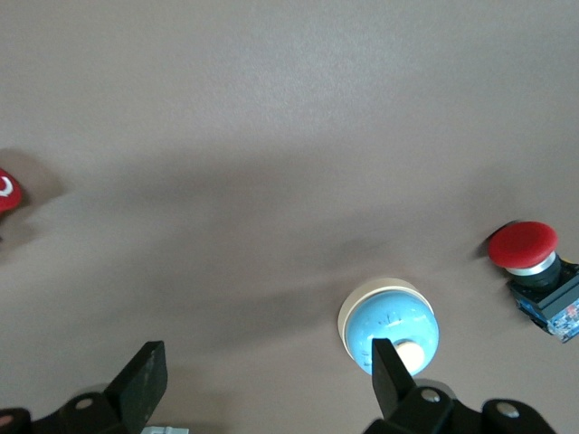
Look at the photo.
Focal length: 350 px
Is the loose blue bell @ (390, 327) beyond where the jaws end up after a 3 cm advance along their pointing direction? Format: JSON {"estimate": true}
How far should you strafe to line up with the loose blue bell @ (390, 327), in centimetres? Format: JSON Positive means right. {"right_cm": 7.0}
